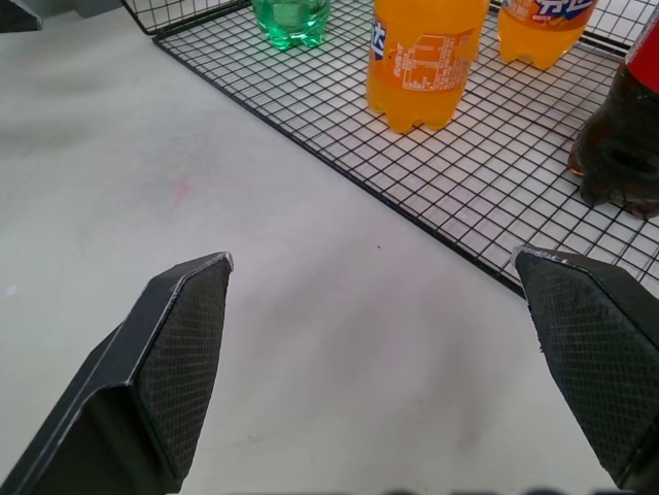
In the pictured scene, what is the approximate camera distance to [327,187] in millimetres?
235

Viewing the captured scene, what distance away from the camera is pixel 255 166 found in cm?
24.4

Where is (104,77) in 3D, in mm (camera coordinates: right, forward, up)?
(-160, 296, 122)

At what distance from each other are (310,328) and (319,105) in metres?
0.174

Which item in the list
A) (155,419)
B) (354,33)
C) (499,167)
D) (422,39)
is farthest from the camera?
(354,33)

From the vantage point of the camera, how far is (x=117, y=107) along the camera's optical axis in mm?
275

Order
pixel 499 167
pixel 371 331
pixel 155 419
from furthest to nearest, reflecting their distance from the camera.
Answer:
1. pixel 499 167
2. pixel 371 331
3. pixel 155 419

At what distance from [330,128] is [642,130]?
0.550ft

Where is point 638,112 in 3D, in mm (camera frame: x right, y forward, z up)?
(145, 185, 60)

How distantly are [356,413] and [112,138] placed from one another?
21.9 cm

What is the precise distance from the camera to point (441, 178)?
0.243 metres

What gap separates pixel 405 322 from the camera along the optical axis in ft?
0.592

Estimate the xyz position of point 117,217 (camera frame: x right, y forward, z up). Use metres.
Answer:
(-0.108, 0.214, 0.015)

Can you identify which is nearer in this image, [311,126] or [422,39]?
[422,39]

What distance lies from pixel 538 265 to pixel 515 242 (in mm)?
131

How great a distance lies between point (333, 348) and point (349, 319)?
0.016 metres

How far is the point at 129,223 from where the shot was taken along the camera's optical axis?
0.212m

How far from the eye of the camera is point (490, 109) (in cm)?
28.6

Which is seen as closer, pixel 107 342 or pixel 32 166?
pixel 107 342

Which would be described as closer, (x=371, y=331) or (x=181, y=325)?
(x=181, y=325)

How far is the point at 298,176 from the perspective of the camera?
0.239 metres

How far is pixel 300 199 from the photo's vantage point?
0.228 meters

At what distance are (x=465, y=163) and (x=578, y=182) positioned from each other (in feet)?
0.218
